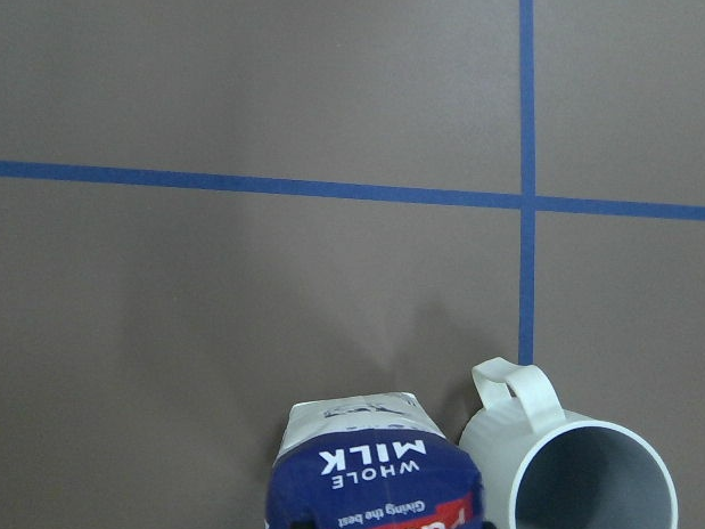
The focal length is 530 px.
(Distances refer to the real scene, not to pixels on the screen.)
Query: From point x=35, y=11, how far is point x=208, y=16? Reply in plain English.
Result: 0.108 meters or so.
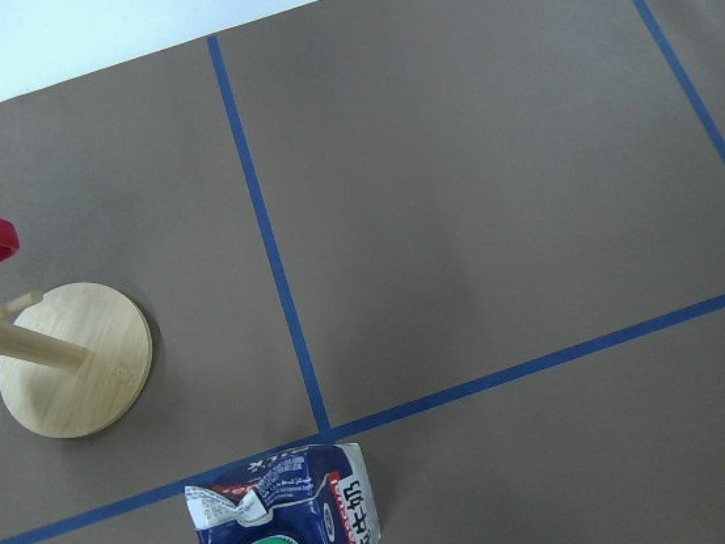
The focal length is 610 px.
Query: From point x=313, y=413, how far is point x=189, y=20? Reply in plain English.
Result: 0.492 meters or so.
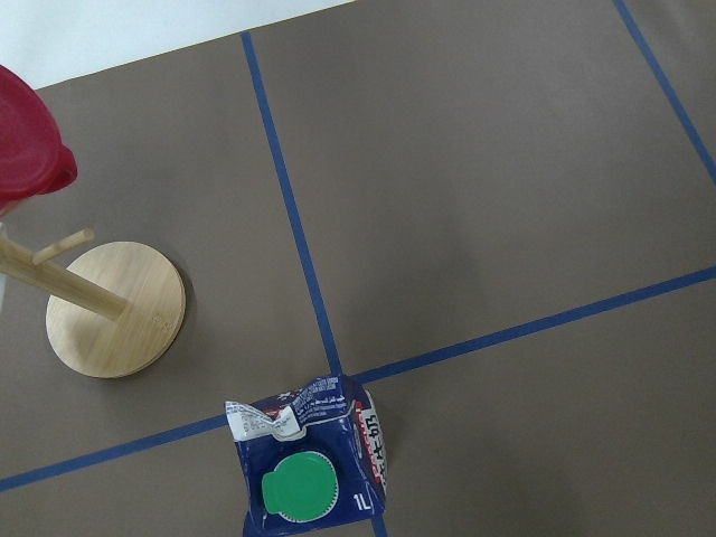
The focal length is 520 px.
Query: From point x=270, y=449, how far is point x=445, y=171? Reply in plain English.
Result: 0.339 meters or so.
